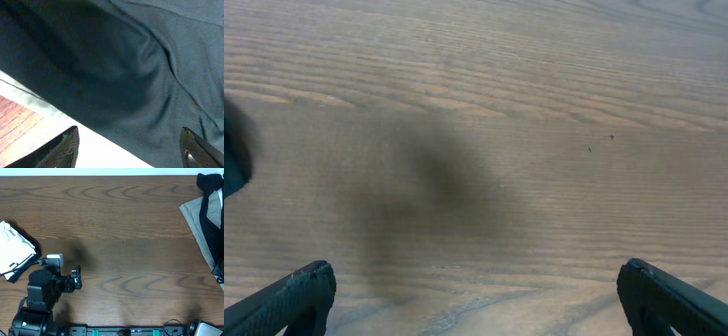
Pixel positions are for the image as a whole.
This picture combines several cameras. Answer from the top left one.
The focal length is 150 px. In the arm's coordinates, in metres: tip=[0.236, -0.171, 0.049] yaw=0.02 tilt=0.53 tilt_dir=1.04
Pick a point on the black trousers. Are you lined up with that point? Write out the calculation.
Black trousers: at (122, 70)
Going straight down, the gripper lands at: (114, 121)
Gap right in the image: about 0.006 m
Gap up in the image: about 0.048 m
Image right, in the arm's axes = (cos(yaw), sin(yaw)) = (cos(0.02), sin(0.02)) = (1.000, 0.020)
Image up, in the arm's axes = (-sin(yaw), cos(yaw)) = (-0.020, 1.000)
Move = gap right * image right + gap up * image up = 0.006 * (1.000, 0.020) + 0.048 * (-0.020, 1.000) = (0.005, 0.048) m
Target = tip + move = (0.236, -0.171) + (0.005, 0.048) = (0.241, -0.123) m
Distance to move = sqrt(0.005^2 + 0.048^2) = 0.048 m
Lined up (within 0.02 m)? 0.048 >= 0.02, so no
